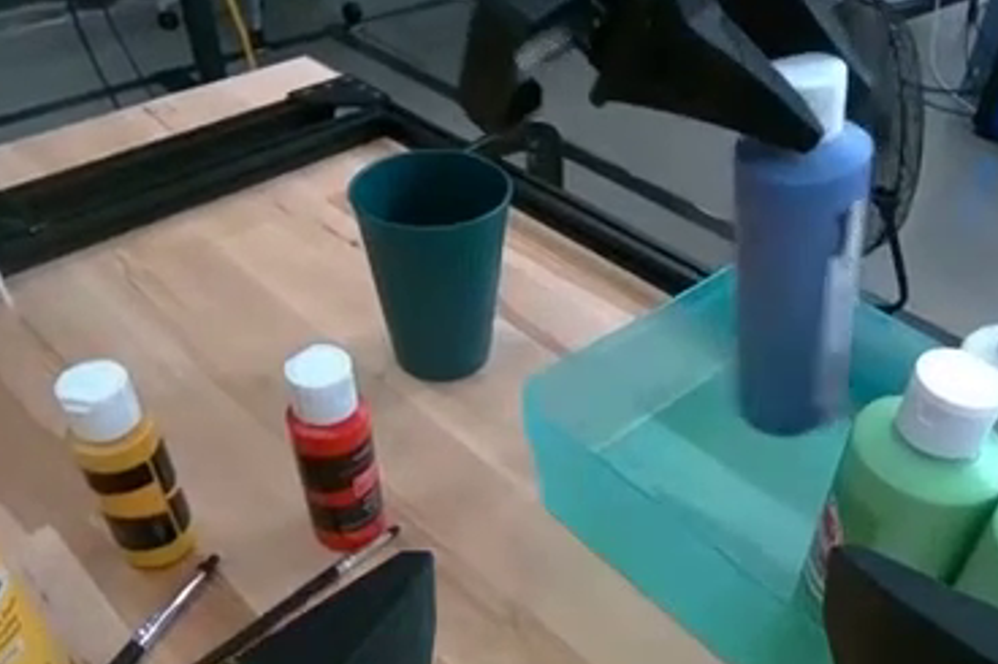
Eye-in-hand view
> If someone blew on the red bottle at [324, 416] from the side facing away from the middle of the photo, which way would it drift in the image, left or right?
right
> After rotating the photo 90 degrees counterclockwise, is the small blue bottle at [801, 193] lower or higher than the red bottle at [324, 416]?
higher
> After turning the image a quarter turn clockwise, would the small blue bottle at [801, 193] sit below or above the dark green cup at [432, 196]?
below
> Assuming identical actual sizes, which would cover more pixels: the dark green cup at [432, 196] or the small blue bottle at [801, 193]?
the small blue bottle
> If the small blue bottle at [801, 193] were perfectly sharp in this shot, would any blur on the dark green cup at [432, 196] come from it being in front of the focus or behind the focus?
behind the focus
